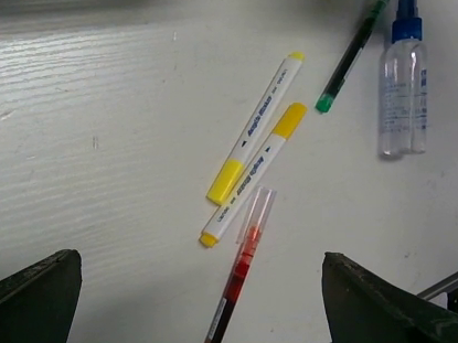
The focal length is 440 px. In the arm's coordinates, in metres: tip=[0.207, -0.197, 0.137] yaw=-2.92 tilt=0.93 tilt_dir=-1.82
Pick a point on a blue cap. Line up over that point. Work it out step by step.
Blue cap: at (406, 29)
Spot straight below the gripper: (96, 224)
Offset right in the image ≈ 0.237 m
Offset up in the image ≈ 0.143 m
Image right, in the arm's axes = (cos(yaw), sin(yaw)) = (cos(-2.92), sin(-2.92)) = (-0.976, -0.220)
Image up, in the arm's axes = (-sin(yaw), cos(yaw)) = (0.220, -0.976)
Move = offset right × image right + offset up × image up = 0.237 × (-0.976, -0.220) + 0.143 × (0.220, -0.976) = (-0.200, -0.192) m
Goal = tip + move = (0.207, -0.197) + (-0.200, -0.192) = (0.007, -0.389) m
Distance to move = √((-0.200)² + (-0.192)²) = 0.277 m
Already lined up (within 0.02 m)? 0.277 ≥ 0.02, so no
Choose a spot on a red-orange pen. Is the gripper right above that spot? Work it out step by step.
Red-orange pen: at (232, 291)
Spot straight below the gripper: (96, 224)
Offset right in the image ≈ 0.093 m
Offset up in the image ≈ -0.053 m
Image right, in the arm's axes = (cos(yaw), sin(yaw)) = (cos(-2.92), sin(-2.92)) = (-0.976, -0.220)
Image up, in the arm's axes = (-sin(yaw), cos(yaw)) = (0.220, -0.976)
Move = offset right × image right + offset up × image up = 0.093 × (-0.976, -0.220) + (-0.053) × (0.220, -0.976) = (-0.102, 0.031) m
Goal = tip + move = (0.207, -0.197) + (-0.102, 0.031) = (0.105, -0.166) m
Distance to move = √((-0.102)² + 0.031²) = 0.107 m
Lined up (within 0.02 m)? 0.107 ≥ 0.02, so no
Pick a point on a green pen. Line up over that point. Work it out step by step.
Green pen: at (351, 52)
Spot straight below the gripper: (96, 224)
Offset right in the image ≈ 0.195 m
Offset up in the image ≈ 0.123 m
Image right, in the arm's axes = (cos(yaw), sin(yaw)) = (cos(-2.92), sin(-2.92)) = (-0.976, -0.220)
Image up, in the arm's axes = (-sin(yaw), cos(yaw)) = (0.220, -0.976)
Move = offset right × image right + offset up × image up = 0.195 × (-0.976, -0.220) + 0.123 × (0.220, -0.976) = (-0.163, -0.163) m
Goal = tip + move = (0.207, -0.197) + (-0.163, -0.163) = (0.044, -0.360) m
Distance to move = √((-0.163)² + (-0.163)²) = 0.231 m
Already lined up (within 0.02 m)? 0.231 ≥ 0.02, so no
